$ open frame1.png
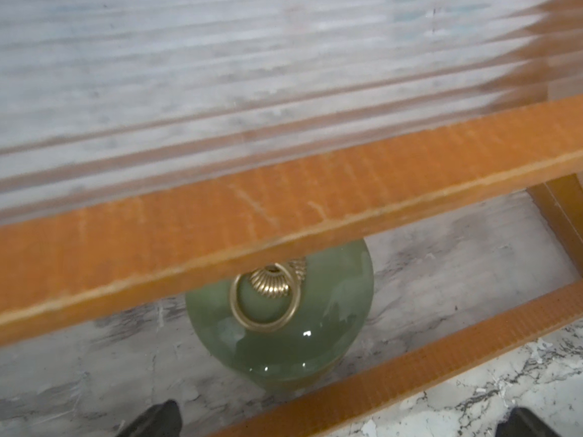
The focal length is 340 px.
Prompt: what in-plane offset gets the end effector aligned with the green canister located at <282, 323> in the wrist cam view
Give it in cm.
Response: left 1.9 centimeters, up 0.6 centimeters

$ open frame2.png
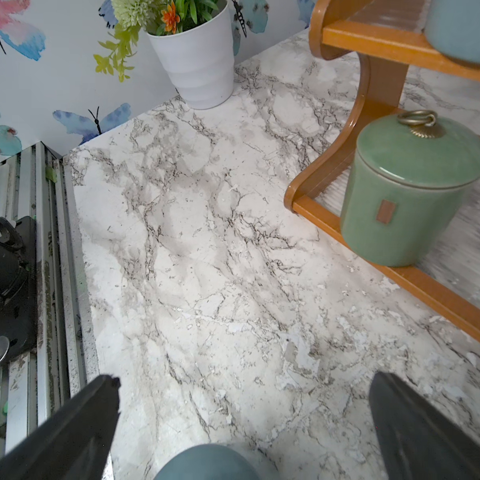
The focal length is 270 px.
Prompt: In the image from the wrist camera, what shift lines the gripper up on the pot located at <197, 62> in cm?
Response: left 6.2 centimeters, up 12.7 centimeters

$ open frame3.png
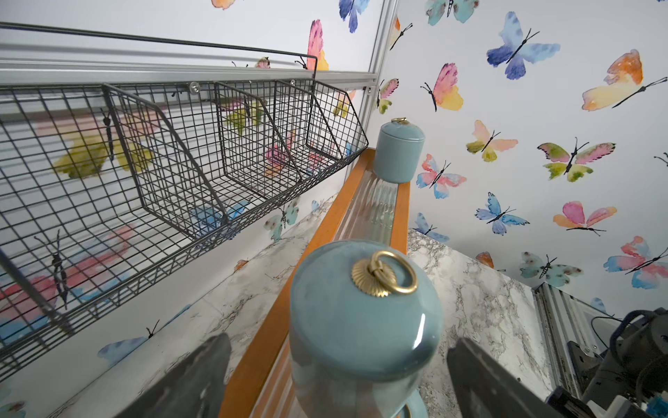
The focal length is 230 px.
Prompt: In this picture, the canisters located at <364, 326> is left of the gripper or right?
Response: right

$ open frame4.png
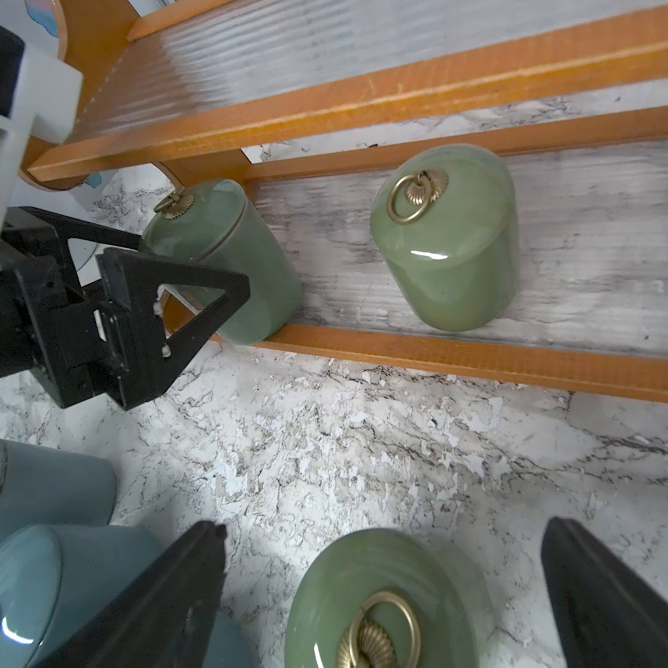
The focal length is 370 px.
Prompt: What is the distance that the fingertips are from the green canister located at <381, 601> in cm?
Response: 3.7 centimeters

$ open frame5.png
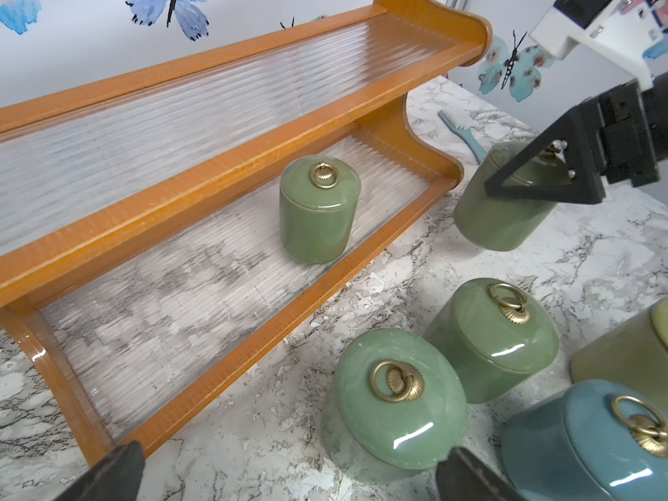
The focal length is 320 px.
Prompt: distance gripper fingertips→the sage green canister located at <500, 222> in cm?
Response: 29.0 centimeters

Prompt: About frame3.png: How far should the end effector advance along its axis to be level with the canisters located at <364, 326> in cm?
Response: 0.7 centimeters

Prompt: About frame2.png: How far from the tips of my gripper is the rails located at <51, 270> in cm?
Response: 34.4 centimeters

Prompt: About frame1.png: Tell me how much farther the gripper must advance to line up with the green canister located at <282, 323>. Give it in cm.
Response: 2.9 centimeters

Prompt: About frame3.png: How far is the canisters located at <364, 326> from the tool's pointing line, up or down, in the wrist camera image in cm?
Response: up 0.2 centimeters

